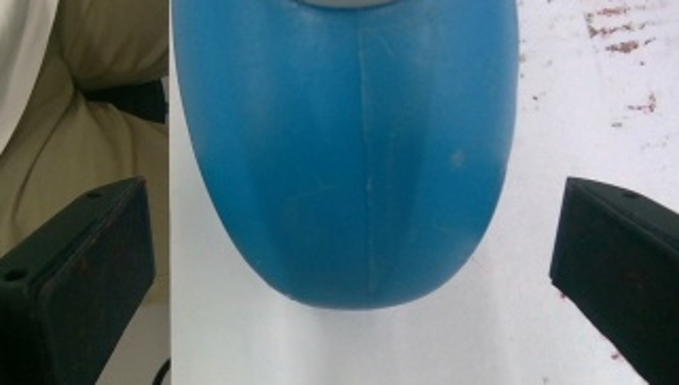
| the bottle at x=341, y=130 depth from viewpoint | 6 cm. |
| distance from the spot at pixel x=282, y=227 to the bottle at x=341, y=130 | 2 cm. |
| the spot at pixel x=470, y=371 z distance from camera | 21 cm. |
| the spot at pixel x=216, y=202 camera distance | 7 cm. |
| the spot at pixel x=578, y=161 depth (from camera) | 23 cm. |
| the spot at pixel x=30, y=28 ↔ the spot at pixel x=443, y=227 distance | 37 cm. |
| camera range to the spot at pixel x=30, y=28 | 32 cm. |
| the spot at pixel x=282, y=227 camera distance | 7 cm. |
